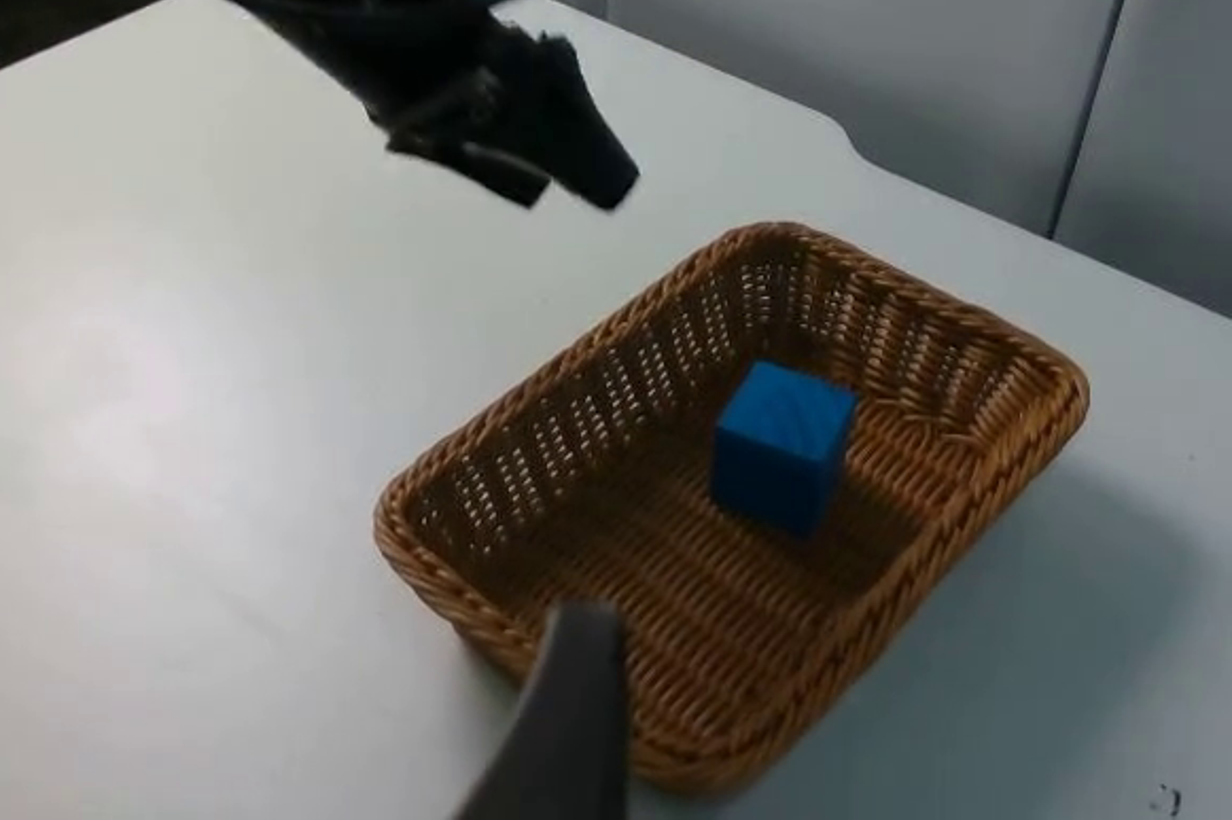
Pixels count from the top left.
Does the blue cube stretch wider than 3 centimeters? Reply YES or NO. YES
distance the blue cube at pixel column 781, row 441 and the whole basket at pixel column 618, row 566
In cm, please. 9.4
